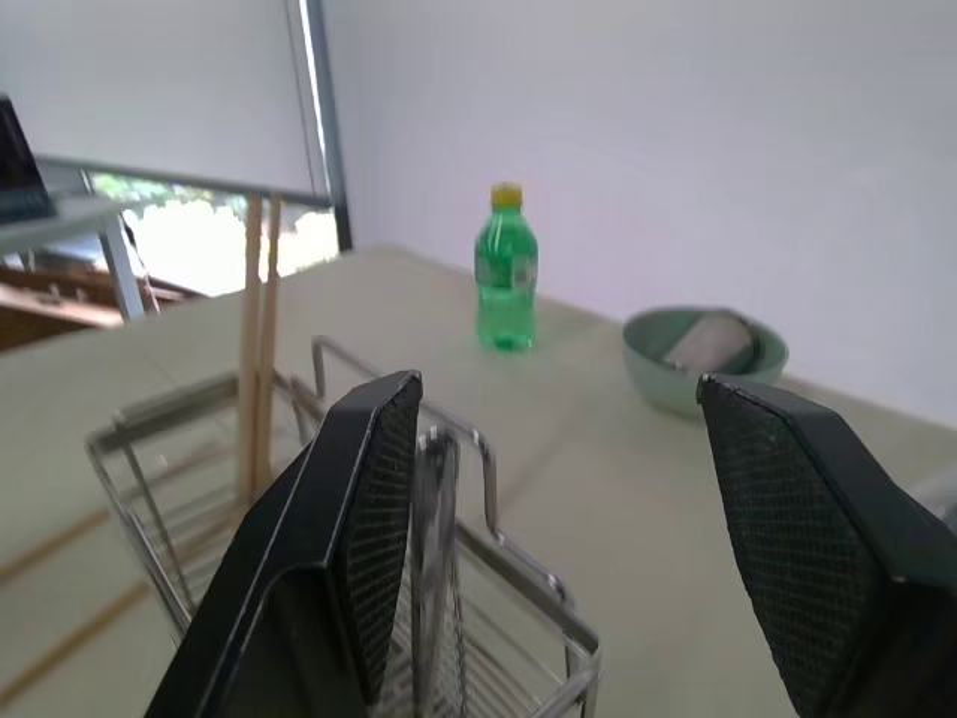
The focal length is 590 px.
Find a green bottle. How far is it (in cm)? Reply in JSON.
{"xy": [506, 247], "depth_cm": 56.9}
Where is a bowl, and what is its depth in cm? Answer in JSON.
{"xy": [649, 335], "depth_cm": 57.8}
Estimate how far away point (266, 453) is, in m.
0.294
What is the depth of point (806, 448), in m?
0.070
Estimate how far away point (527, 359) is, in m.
0.628
